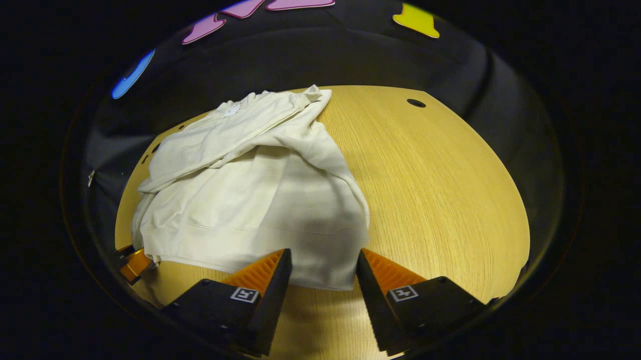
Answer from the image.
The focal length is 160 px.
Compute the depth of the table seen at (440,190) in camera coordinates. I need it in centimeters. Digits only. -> 17.8
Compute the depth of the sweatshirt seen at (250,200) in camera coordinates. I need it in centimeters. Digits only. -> 18.2
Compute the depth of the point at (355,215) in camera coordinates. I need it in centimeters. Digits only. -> 15.9
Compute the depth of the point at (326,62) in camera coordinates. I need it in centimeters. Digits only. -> 31.9
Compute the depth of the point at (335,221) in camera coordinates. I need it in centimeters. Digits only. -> 16.0
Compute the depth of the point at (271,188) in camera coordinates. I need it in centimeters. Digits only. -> 19.2
